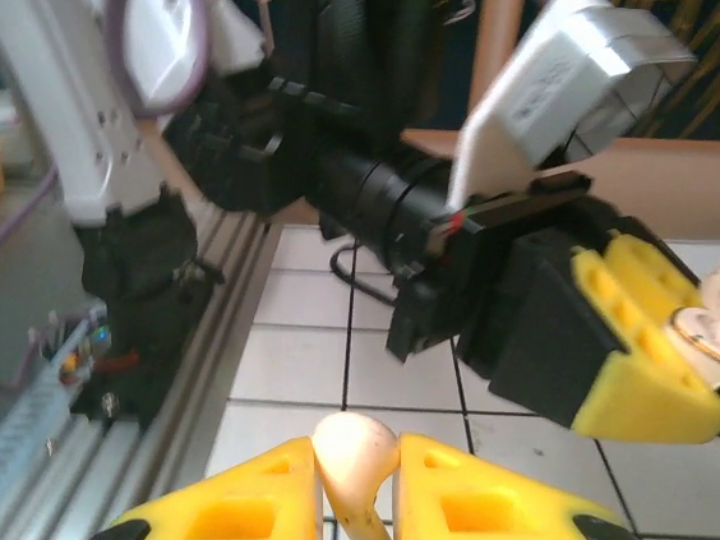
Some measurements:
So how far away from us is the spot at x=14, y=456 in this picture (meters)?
About 0.364m.

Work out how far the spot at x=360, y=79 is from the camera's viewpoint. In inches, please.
About 8.4in.

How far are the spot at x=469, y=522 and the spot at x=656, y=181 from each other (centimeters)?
About 77.0cm.

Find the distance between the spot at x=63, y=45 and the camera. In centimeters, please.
About 32.3cm.

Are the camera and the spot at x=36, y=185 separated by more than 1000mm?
No.

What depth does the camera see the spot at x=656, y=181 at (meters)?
About 0.711m.

